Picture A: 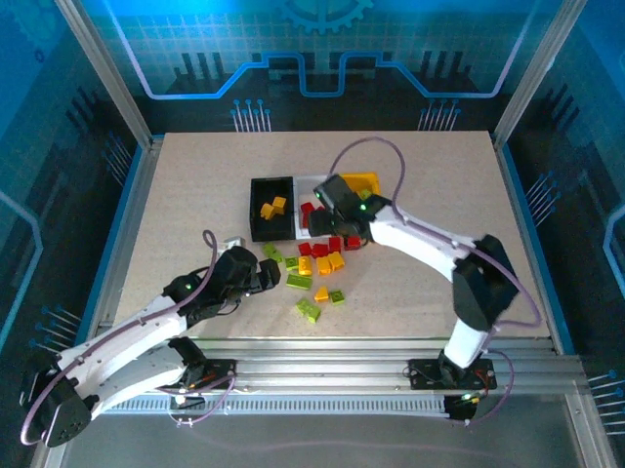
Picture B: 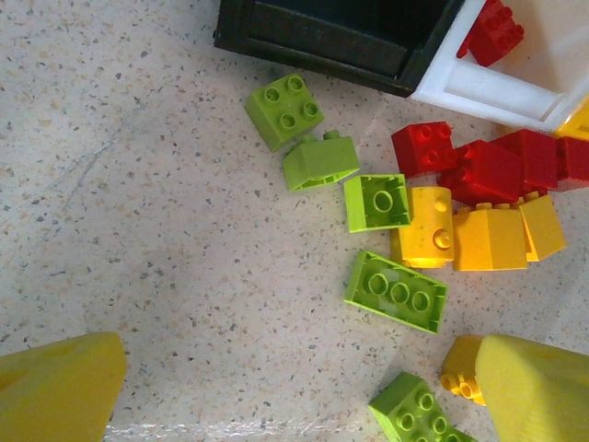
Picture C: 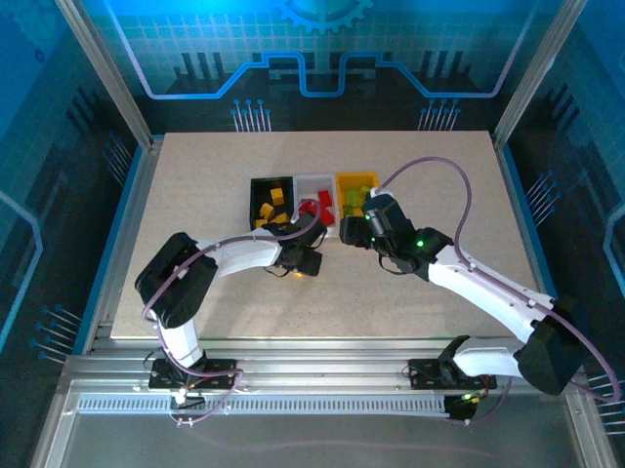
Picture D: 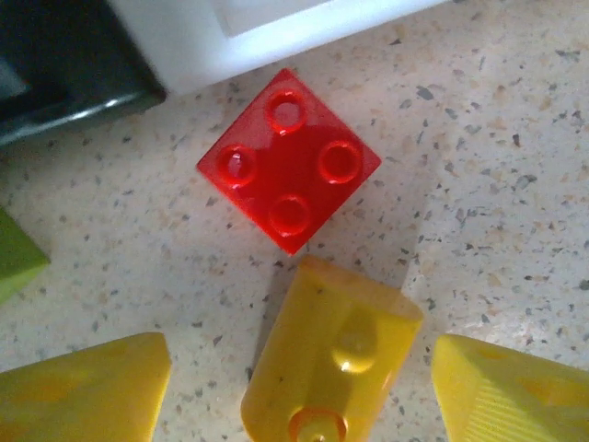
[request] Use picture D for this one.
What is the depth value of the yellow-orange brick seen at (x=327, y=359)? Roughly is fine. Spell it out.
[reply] eight centimetres
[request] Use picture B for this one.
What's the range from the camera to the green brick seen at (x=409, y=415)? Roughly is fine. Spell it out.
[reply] nineteen centimetres
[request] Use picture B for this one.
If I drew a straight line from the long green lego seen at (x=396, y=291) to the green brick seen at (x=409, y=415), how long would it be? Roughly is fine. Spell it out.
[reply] seven centimetres
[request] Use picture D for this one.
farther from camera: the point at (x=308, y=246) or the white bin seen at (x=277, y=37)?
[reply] the point at (x=308, y=246)
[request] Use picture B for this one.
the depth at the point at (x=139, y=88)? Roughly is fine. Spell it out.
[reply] nineteen centimetres
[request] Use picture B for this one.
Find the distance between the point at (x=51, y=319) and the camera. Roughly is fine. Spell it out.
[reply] sixteen centimetres
